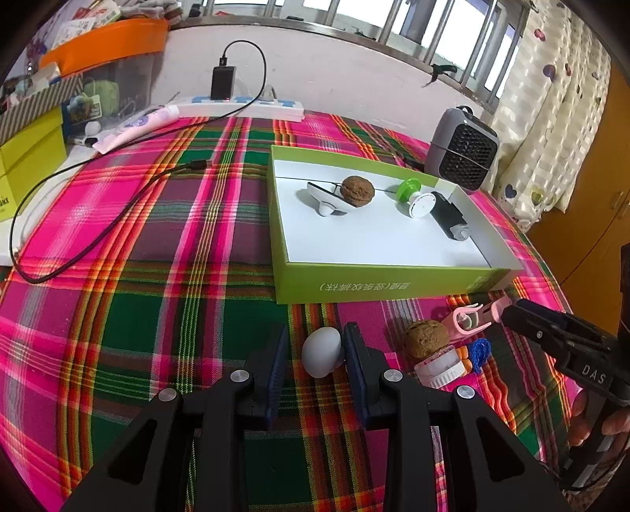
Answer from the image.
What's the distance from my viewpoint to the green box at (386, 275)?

about 0.13 m

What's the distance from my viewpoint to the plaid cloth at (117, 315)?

about 0.11 m

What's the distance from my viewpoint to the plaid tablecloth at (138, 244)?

about 0.14 m

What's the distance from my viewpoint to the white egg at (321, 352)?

about 0.11 m

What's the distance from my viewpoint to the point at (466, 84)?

about 0.49 m

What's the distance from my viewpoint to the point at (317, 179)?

about 0.23 m

